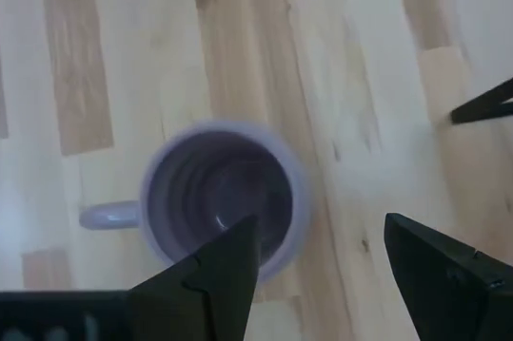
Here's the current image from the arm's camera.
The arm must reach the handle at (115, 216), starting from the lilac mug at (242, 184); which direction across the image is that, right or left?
left
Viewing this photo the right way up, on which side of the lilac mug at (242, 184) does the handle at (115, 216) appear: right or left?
left
